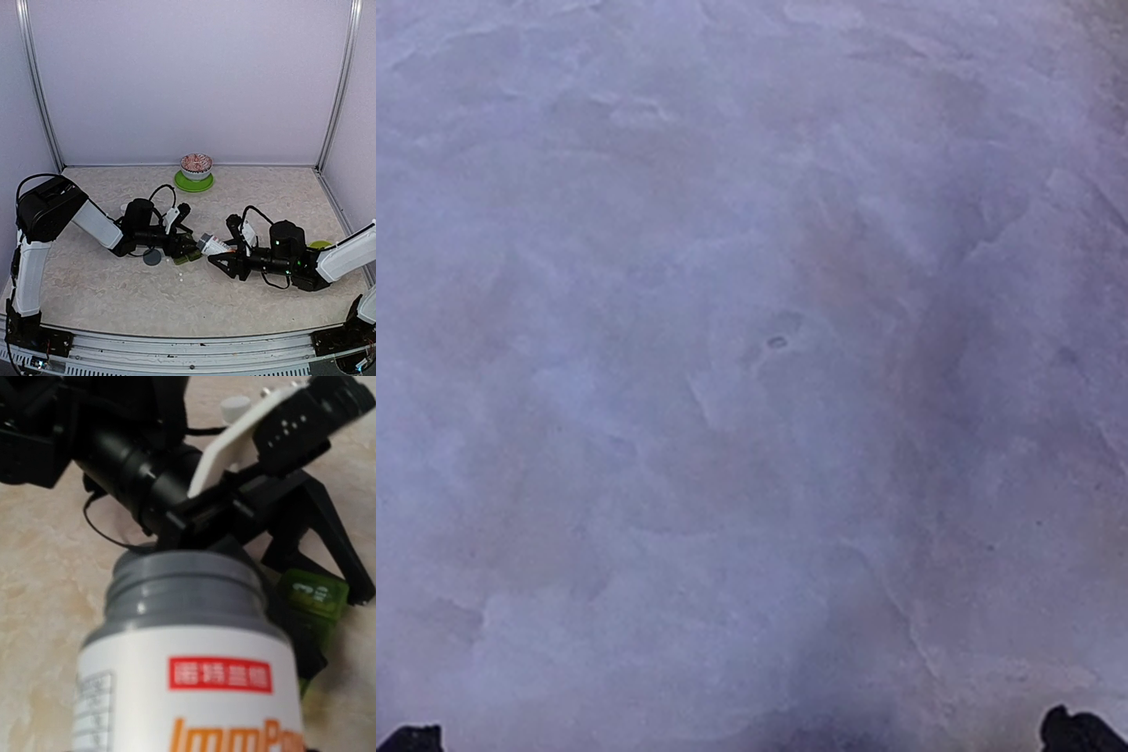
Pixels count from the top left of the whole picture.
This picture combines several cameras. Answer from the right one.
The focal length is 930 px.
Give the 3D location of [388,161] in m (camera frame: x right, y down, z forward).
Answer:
(-0.072, -0.042, 0.171)

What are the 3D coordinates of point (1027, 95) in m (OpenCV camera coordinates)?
(0.078, -0.078, 0.245)

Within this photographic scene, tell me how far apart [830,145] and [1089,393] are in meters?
0.081

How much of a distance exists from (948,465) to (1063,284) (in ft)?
0.204

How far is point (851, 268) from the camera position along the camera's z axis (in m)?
0.181

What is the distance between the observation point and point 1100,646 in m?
0.139

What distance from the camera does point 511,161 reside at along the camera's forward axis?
0.179 metres

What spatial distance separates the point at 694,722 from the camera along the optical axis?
0.118 metres

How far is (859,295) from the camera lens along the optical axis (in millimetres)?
177

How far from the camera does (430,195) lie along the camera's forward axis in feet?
0.551

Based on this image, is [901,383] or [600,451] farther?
[901,383]

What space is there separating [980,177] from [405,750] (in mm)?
177

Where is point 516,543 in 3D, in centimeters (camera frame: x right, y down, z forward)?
(-3.4, 2.4, 12.9)

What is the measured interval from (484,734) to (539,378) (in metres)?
0.059

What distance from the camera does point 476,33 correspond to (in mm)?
205

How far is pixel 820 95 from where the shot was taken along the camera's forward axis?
8.60 inches

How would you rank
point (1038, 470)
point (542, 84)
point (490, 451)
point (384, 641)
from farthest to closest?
1. point (542, 84)
2. point (1038, 470)
3. point (490, 451)
4. point (384, 641)

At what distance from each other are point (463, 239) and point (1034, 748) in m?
0.129

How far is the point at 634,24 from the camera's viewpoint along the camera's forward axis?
0.724 feet

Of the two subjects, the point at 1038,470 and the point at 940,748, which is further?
the point at 1038,470

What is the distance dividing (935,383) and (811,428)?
28 mm

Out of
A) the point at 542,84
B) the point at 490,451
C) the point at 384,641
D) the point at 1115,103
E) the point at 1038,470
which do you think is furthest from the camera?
the point at 1115,103
